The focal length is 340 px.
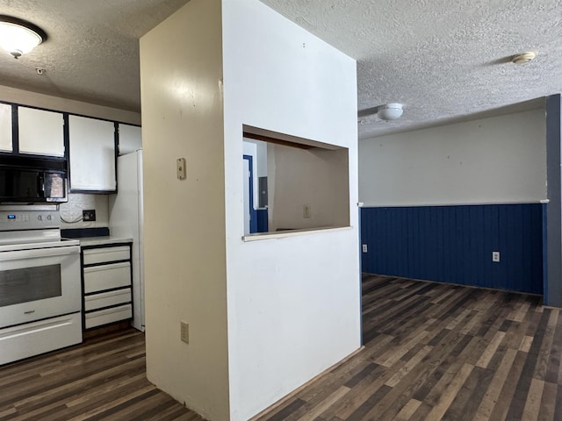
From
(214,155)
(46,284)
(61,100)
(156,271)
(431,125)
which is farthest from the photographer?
(431,125)

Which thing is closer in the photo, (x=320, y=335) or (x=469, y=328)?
(x=320, y=335)

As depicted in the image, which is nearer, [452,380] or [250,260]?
[250,260]

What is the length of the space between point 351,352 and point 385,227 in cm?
305

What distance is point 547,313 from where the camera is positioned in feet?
11.0

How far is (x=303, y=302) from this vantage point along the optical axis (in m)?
2.12

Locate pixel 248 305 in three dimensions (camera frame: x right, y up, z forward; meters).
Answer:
(-0.17, -0.49, 1.78)

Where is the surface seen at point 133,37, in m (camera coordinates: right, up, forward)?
(-0.92, 1.08, 2.15)

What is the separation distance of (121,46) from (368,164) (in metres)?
4.13

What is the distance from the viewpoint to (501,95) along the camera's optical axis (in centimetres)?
349

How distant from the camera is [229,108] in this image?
1687mm

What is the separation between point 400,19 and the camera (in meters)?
2.01

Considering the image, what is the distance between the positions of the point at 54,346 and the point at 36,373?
1.19ft

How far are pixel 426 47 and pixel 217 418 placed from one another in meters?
2.65

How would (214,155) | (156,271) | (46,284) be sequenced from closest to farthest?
(214,155) < (156,271) < (46,284)

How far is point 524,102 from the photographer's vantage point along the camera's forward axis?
12.3ft

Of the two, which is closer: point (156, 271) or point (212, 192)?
point (212, 192)

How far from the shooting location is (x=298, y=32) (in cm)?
208

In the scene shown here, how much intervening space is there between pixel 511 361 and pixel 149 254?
2540mm

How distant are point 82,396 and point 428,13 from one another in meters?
3.01

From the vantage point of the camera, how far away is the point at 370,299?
13.2 feet

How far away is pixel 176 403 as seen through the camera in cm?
197

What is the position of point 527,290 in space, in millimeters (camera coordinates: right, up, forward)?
(2917, -952, 4082)
